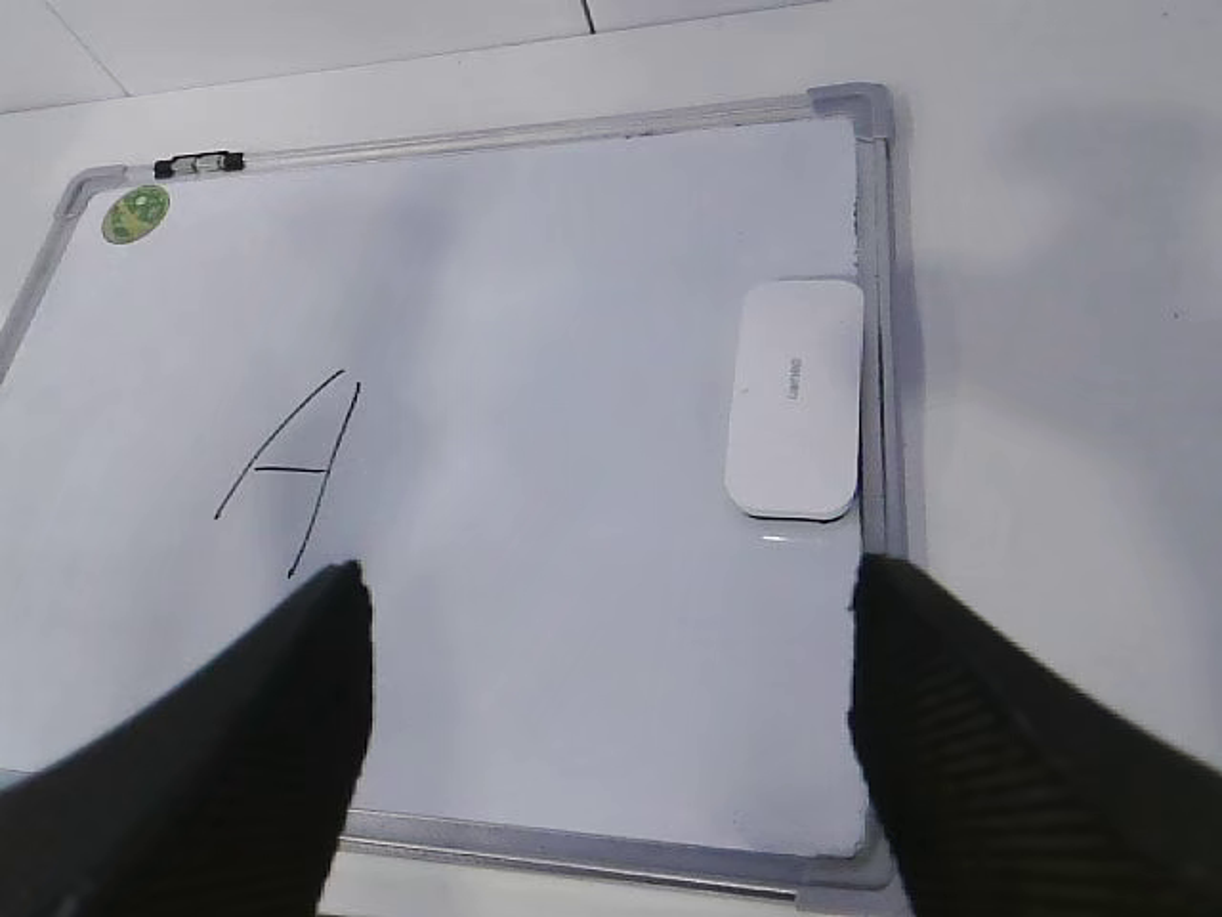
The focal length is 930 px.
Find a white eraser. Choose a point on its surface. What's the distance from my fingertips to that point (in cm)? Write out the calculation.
Where the fingertips would meet: at (606, 620), depth ≈ 12.1 cm
White eraser: at (795, 411), depth ≈ 44.9 cm
Ahead = object depth - fingertip depth = 44.9 - 12.1 = 32.8 cm
Right of the fingertips ≈ 8.7 cm
Down from the fingertips ≈ -3.1 cm
Straight-line distance = √(ahead² + right² + down²) = √(32.8² + 8.7² + (-3.1)²) = 34.1 cm
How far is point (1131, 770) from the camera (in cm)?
7.4
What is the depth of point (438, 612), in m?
0.47
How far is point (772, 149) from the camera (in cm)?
56.9
